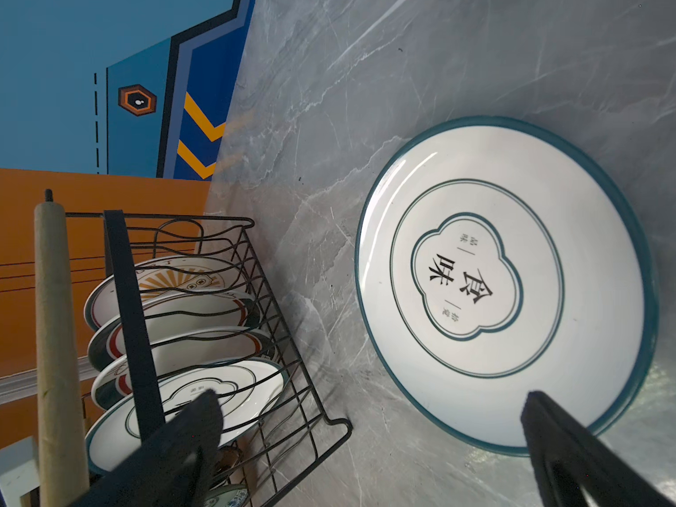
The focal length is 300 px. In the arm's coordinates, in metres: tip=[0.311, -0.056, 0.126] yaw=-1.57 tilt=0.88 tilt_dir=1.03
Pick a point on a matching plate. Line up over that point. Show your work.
Matching plate: pixel (491, 278)
Spot straight below the gripper: (509, 321)
Offset right in the image ≈ -0.011 m
Offset up in the image ≈ 0.022 m
Image right, in the arm's axes = (cos(yaw), sin(yaw)) = (cos(-1.57), sin(-1.57)) = (0.001, -1.000)
Image up, in the arm's axes = (-sin(yaw), cos(yaw)) = (1.000, 0.001)
Move = offset right * image right + offset up * image up = -0.011 * (0.001, -1.000) + 0.022 * (1.000, 0.001) = (0.022, 0.011) m
Target = tip + move = (0.311, -0.056) + (0.022, 0.011) = (0.333, -0.045) m
Length of the move = sqrt(0.022^2 + 0.011^2) = 0.025 m
Lined up to begin with (within 0.02 m)? 0.025 >= 0.02, so no
